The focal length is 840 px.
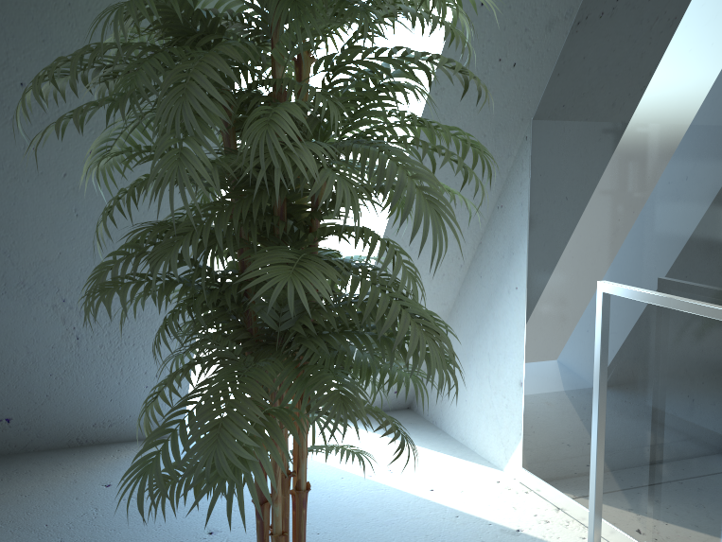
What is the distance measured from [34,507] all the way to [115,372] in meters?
0.58

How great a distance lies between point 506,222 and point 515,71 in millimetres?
618

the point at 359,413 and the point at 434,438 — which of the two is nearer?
the point at 359,413

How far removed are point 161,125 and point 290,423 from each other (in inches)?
23.3

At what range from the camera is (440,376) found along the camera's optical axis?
1.49m

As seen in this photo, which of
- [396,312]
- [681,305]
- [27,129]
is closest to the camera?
[396,312]

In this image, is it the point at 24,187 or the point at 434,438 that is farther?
the point at 434,438

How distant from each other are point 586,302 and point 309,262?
151cm

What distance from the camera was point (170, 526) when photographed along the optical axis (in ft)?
9.25

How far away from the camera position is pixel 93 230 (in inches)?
110

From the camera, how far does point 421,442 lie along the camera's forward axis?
365cm

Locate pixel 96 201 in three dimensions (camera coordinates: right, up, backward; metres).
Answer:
(-0.85, 0.22, -2.72)

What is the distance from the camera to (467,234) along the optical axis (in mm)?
3356

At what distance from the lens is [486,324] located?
11.1 feet

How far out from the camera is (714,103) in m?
2.20

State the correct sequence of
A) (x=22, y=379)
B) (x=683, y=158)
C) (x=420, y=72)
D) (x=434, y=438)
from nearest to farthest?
(x=683, y=158) → (x=420, y=72) → (x=22, y=379) → (x=434, y=438)

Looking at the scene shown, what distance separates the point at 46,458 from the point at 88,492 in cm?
45

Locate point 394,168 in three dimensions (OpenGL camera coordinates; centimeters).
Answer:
(6, 18, -149)

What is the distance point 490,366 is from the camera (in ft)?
11.1

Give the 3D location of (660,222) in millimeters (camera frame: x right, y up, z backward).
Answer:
(867, 140, -2413)

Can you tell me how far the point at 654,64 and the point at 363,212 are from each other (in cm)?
135

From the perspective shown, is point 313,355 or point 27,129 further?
point 27,129

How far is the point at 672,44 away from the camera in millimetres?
2331
